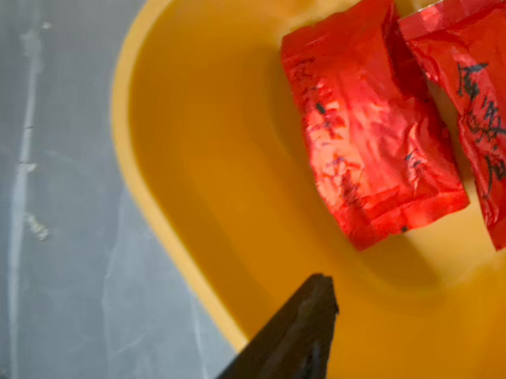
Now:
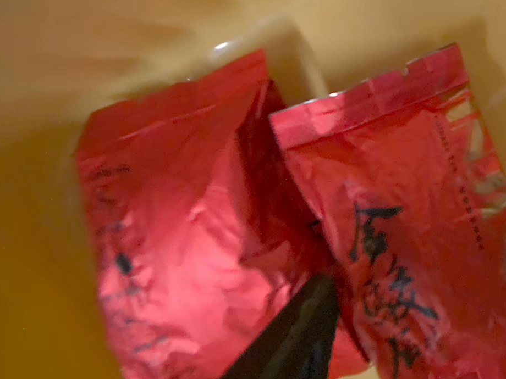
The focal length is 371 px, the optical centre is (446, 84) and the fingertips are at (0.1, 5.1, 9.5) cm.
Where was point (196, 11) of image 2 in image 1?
out of view
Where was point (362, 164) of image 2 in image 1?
[459, 42]
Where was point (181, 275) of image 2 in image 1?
[353, 113]
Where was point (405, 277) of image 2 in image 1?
[493, 108]
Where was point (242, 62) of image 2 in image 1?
out of view
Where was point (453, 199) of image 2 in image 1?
out of view
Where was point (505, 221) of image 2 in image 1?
out of view
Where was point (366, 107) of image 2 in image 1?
[457, 11]
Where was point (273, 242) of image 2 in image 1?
[406, 95]
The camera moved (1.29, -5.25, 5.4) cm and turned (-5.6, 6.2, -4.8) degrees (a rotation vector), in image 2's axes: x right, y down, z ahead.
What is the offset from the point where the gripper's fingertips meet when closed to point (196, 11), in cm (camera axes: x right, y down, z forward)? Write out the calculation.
Match in image 1: out of view, so can't triangulate
Estimated depth ≈ 10.0 cm
Right of the camera ≈ -6.8 cm
Down from the camera ≈ -1.8 cm
From the fingertips = (right, down, depth) − fingertips = (-6.8, -1.8, 10.0) − (0.1, 5.1, 9.5) = (-6.9, -6.9, 0.5) cm
Between the fingers? no
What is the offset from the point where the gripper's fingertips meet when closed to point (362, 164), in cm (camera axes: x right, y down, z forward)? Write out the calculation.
Match in image 1: (459, 42)
Lens distortion: small
With the camera's turn undone = (459, 42) rotated by (5.6, -6.2, 4.8) degrees = (424, 4)
Disparity in y = 4 − 164 = -160 px
Pixels from centre = 4 − 84 = -80 px
Depth = (focal length × move down − pixels from centre × move ahead) ÷ disparity = (371 × (-5.25) − (-80) × 5.4) ÷ (-160) = (-1947.75 − (-432)) ÷ (-160) = -1515.75 ÷ (-160) = 9.5 cm
Right of the camera ≈ -2.2 cm
Down from the camera ≈ 1.9 cm
From the fingertips = (right, down, depth) − fingertips = (-2.2, 1.9, 9.5) − (0.1, 5.1, 9.5) = (-2.3, -3.2, 0.0) cm
Between the fingers? no
